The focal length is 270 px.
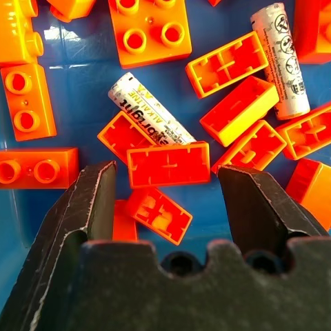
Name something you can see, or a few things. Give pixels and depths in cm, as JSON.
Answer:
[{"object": "orange brick", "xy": [167, 166], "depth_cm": 11.6}]

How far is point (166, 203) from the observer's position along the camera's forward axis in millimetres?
131

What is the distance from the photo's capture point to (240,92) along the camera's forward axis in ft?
0.42

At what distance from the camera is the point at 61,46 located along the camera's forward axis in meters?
0.12

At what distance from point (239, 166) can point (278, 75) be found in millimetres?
46

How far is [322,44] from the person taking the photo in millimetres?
120

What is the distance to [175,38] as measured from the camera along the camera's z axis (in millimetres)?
118

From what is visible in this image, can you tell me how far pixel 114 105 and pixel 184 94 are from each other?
3.5 cm

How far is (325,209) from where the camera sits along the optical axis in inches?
5.29

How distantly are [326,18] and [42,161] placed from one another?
133mm

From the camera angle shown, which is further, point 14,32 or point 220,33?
point 220,33

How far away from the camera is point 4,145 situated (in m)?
0.12

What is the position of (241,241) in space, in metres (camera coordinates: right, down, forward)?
(0.029, 0.029, 0.105)

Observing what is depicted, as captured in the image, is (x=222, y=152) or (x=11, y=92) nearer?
(x=11, y=92)

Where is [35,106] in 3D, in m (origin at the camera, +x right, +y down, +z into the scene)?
(-0.057, -0.026, 0.116)

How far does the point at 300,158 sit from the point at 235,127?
4.5 centimetres

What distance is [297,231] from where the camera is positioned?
2.63 inches
